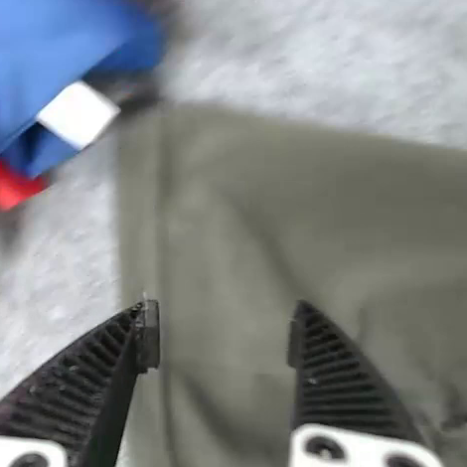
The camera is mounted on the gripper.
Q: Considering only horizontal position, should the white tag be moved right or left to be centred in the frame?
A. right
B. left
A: A
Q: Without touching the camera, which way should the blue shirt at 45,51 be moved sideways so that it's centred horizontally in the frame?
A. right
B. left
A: A
